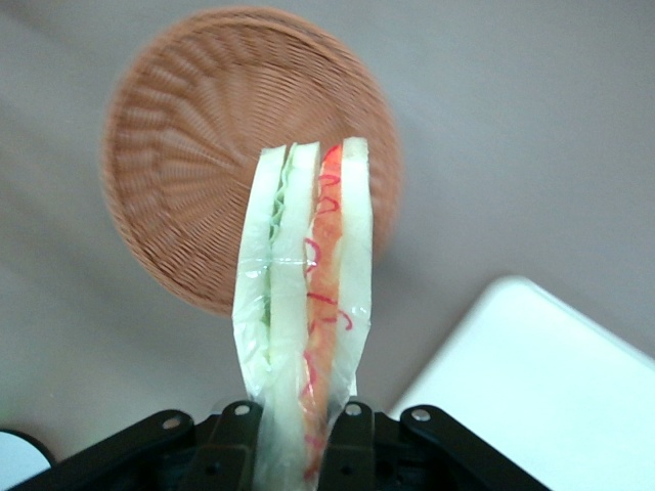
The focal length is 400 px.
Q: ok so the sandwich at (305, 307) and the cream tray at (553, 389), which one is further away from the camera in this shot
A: The more distant is the cream tray.
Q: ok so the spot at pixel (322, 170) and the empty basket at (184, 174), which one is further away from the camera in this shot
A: The more distant is the empty basket at (184, 174).
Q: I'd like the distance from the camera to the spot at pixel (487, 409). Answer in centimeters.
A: The camera is 46.5 centimeters from the spot at pixel (487, 409).
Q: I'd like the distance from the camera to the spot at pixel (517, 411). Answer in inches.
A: Roughly 18.2 inches from the viewpoint.
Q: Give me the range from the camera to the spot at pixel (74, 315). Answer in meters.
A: It's about 0.492 meters away.
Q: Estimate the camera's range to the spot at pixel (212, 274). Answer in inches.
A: Maybe 17.0 inches.
